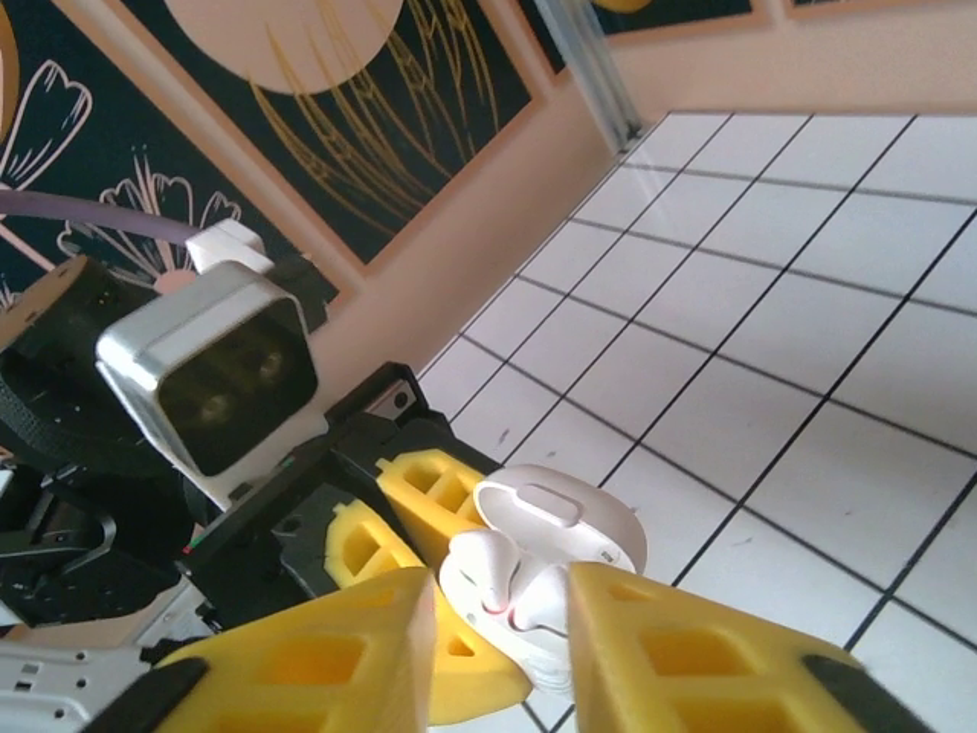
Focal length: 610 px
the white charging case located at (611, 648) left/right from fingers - right 11 mm
